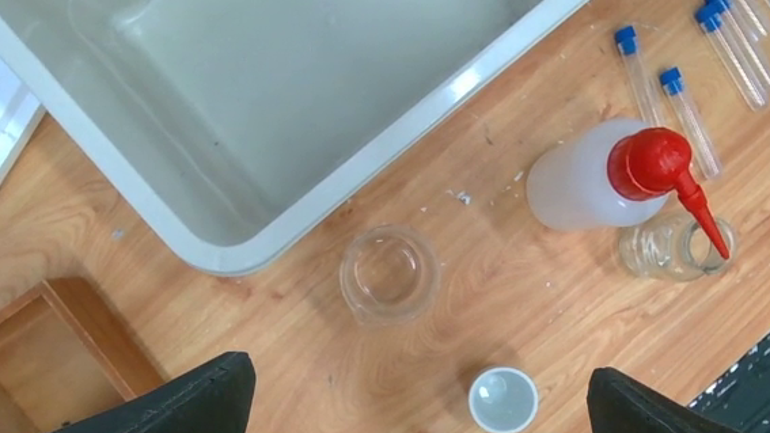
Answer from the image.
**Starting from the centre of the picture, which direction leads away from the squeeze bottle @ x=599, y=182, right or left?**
left

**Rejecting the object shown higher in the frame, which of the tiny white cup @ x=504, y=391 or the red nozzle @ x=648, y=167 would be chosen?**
the tiny white cup

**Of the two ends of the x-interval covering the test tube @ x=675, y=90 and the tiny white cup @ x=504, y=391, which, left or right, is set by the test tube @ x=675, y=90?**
right

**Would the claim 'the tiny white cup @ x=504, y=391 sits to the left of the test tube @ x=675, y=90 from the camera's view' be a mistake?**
no

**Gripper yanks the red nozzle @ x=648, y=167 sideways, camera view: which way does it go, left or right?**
left

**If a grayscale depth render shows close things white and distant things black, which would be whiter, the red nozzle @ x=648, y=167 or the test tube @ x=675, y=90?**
the red nozzle

